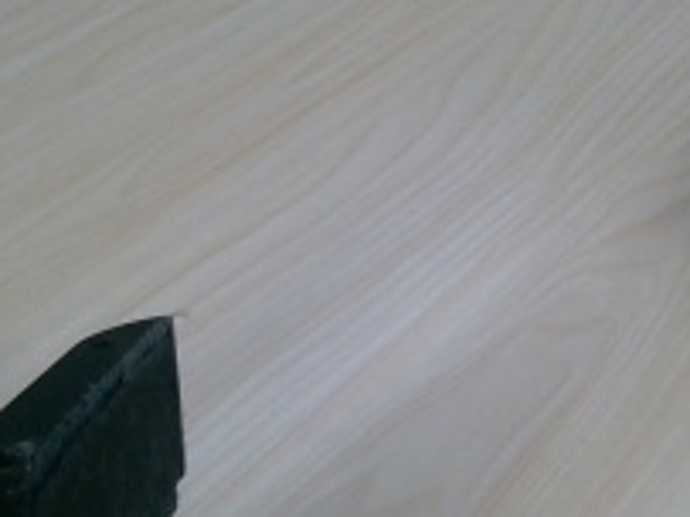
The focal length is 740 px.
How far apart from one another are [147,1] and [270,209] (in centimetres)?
15.2

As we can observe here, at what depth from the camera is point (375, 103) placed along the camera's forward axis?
0.362 meters

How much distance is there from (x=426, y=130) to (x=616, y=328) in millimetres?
129

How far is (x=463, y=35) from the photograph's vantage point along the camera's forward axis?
1.292ft

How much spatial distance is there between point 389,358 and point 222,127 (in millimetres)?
139

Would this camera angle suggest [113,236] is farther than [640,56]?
No

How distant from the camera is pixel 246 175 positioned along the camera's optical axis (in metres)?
0.333

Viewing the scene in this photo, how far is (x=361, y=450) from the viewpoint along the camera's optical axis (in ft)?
0.855

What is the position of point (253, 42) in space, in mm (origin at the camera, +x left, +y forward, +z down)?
(45, 383, -108)

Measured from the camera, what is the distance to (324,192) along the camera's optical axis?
32.9 cm

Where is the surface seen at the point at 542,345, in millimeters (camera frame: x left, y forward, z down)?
(-79, 287, 34)

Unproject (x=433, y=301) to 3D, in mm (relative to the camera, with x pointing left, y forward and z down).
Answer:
(-36, 297, 17)

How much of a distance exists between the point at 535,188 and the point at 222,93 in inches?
6.06

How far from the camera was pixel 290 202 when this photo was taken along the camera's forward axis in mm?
325

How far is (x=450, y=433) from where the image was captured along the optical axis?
26.5 cm

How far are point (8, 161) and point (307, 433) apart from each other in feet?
0.597

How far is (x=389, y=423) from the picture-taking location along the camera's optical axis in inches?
10.49

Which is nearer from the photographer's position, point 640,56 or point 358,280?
point 358,280

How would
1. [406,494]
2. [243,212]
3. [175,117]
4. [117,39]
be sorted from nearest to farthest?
[406,494], [243,212], [175,117], [117,39]

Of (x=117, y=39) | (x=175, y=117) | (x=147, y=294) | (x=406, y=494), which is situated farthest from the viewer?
(x=117, y=39)

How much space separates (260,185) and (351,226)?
45 mm

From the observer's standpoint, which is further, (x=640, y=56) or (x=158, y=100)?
(x=640, y=56)

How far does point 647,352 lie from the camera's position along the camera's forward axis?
0.287 m
